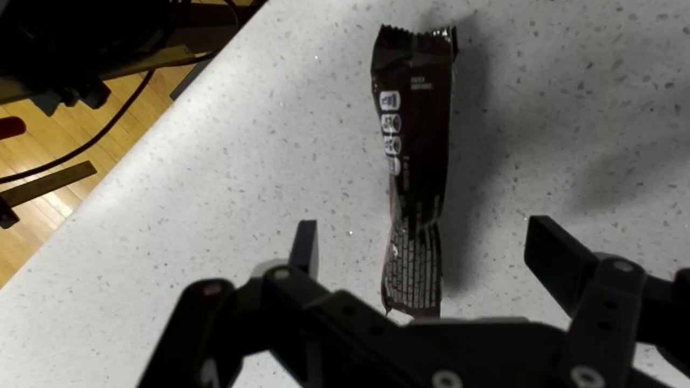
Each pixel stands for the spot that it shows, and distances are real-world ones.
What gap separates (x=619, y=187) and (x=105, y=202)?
0.879 ft

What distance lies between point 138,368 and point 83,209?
0.130 m

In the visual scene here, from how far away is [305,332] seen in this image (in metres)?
0.097

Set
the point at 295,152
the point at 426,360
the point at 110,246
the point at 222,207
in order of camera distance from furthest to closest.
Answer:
the point at 110,246
the point at 222,207
the point at 295,152
the point at 426,360

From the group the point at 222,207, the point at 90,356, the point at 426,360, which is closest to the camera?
the point at 426,360

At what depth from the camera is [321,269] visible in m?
0.221

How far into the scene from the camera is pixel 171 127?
0.202 meters

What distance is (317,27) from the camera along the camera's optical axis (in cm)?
17.0

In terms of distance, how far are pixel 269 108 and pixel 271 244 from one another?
7.7 centimetres

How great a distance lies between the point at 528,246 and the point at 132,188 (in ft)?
0.674

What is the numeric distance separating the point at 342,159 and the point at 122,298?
0.601ft

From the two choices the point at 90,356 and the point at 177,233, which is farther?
the point at 90,356

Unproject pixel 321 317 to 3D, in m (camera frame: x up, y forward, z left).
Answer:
(-0.029, 0.090, 0.006)

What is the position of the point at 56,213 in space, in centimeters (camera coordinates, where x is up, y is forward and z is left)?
(-8.6, 142.9, 105.9)

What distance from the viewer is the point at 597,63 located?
0.514ft

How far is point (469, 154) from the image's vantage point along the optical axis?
7.10 inches

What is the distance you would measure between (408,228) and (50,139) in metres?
1.528

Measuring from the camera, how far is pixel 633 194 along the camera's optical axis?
6.87 inches

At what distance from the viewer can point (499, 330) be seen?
9.1cm

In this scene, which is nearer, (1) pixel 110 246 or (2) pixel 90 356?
(1) pixel 110 246

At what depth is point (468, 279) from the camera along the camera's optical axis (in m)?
0.207

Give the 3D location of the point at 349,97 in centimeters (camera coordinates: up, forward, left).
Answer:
(4.2, 18.0, 0.0)

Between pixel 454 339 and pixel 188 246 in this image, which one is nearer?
pixel 454 339
